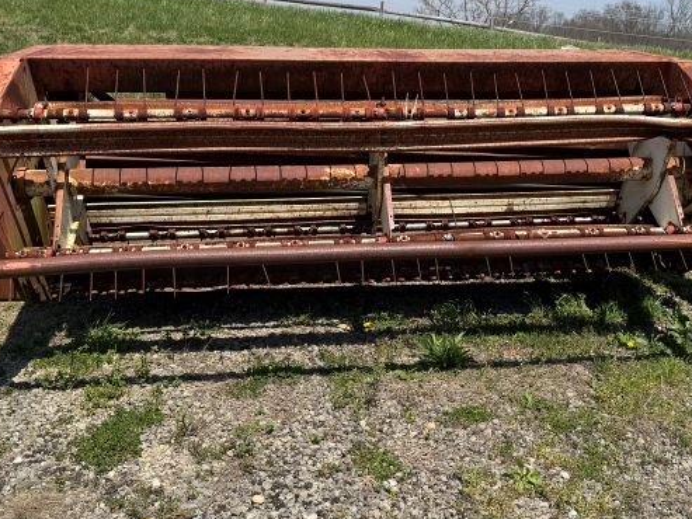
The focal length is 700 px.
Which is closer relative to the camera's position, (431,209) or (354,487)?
(354,487)

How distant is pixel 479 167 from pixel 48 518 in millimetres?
3218

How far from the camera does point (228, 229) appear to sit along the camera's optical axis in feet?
16.0

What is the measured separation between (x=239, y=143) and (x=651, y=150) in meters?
2.79

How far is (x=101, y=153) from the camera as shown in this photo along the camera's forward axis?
4322 mm

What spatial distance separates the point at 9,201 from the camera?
4.27 m

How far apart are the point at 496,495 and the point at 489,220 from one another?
2.29 metres

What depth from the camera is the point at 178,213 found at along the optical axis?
193 inches

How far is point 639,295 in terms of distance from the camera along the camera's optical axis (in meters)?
4.90

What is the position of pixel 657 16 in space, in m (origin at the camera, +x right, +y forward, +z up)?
(14.84, 32.13, 11.63)

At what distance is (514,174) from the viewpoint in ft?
15.4

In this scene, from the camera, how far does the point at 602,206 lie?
5029mm

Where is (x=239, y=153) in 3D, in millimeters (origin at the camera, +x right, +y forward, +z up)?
(-708, 4855, 713)

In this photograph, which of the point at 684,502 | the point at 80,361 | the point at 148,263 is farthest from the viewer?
the point at 80,361

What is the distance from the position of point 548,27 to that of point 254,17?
58.0ft

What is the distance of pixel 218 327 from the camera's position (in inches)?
187

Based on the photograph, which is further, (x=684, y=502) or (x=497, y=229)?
(x=497, y=229)

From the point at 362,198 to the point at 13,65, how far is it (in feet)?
7.42

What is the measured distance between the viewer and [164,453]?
360cm

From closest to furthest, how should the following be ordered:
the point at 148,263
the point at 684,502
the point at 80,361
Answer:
the point at 684,502, the point at 148,263, the point at 80,361

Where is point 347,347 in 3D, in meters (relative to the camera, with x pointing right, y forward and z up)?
(0.02, 4.49, -0.56)

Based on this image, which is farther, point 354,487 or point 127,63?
point 127,63

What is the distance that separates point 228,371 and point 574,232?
2293 millimetres
